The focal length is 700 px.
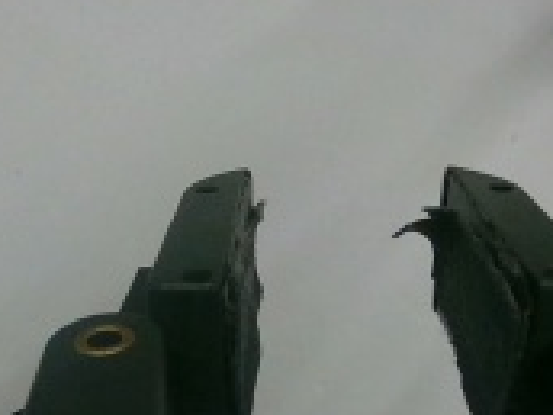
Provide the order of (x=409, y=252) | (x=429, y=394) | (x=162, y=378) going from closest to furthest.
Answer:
(x=162, y=378)
(x=429, y=394)
(x=409, y=252)

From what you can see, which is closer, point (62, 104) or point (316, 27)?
point (62, 104)

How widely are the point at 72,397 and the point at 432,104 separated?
0.175 metres

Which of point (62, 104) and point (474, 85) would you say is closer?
point (62, 104)

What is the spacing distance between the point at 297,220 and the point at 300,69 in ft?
0.182

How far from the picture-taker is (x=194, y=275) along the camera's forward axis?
8.2 cm

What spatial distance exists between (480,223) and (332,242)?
96mm

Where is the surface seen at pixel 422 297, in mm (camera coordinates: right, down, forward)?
(39, 24, 184)

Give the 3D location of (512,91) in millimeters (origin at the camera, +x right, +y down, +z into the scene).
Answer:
(77, -38, 226)

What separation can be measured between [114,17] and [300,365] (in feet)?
0.411

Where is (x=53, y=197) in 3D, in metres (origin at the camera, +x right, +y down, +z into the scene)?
(-0.059, -0.002, 0.187)

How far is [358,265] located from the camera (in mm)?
187

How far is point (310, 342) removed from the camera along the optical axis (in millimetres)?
173

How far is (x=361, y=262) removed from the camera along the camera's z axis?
0.614 ft

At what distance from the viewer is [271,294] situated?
0.586ft

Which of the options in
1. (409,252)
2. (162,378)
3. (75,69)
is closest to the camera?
(162,378)

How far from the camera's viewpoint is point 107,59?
0.214 meters

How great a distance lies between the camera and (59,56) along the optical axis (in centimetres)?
21.3

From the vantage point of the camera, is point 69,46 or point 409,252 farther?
point 69,46

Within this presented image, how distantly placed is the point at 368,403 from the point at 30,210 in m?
0.100

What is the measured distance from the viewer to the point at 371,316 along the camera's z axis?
0.179 metres

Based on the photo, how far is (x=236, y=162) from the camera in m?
0.200

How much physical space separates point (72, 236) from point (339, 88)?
0.092 meters
